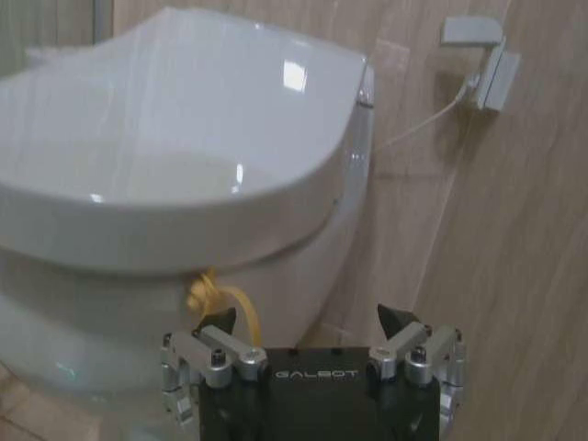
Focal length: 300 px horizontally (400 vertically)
distance the surface at [473, 263] to the surface at [495, 66]	0.31 m.
the surface at [473, 263] observed depth	0.63 m.
more remote of the surface at [469, 49] and the surface at [532, 44]	The surface at [469, 49].
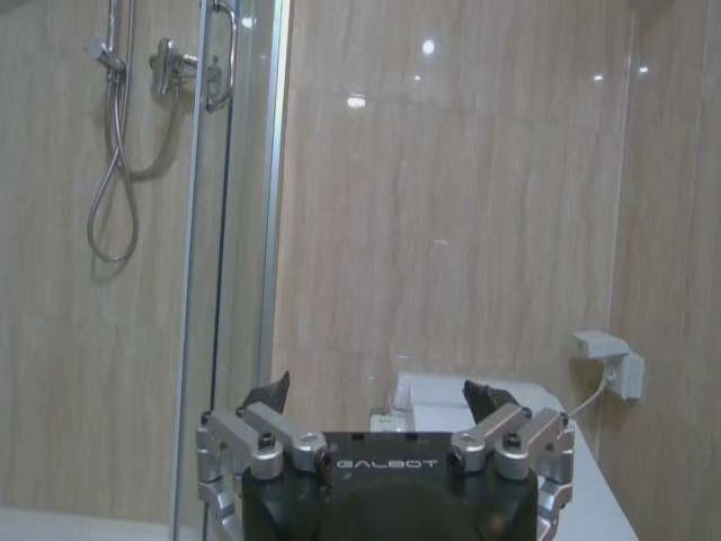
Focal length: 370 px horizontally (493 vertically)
distance the surface at [510, 129] to the surface at [419, 316]	0.51 m.
the surface at [419, 316] observed depth	1.11 m.
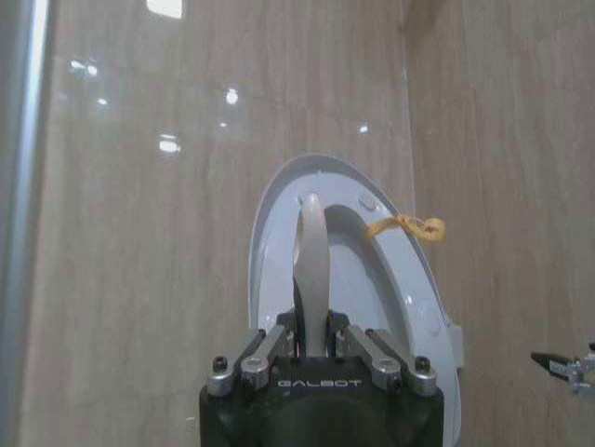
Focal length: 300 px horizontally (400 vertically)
distance the surface at [453, 131] to the surface at [573, 52]	0.32 m.
the surface at [573, 52] observed depth	0.64 m.
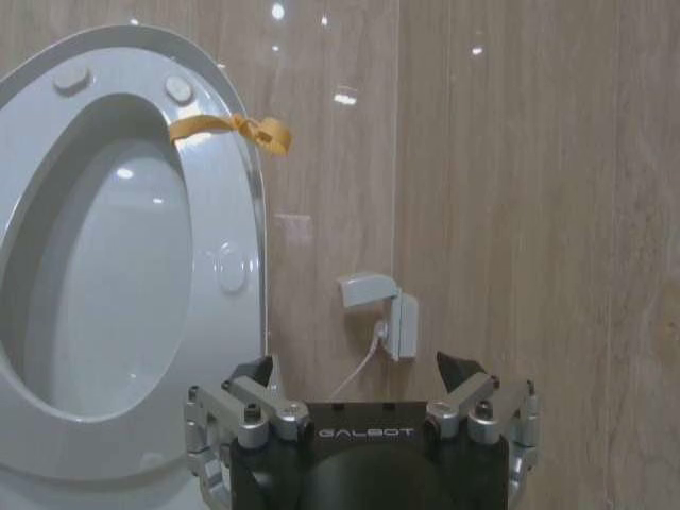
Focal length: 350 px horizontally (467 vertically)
distance the surface at [203, 115] to the surface at [202, 203]	0.09 m.
the surface at [437, 203] observed depth	0.65 m.
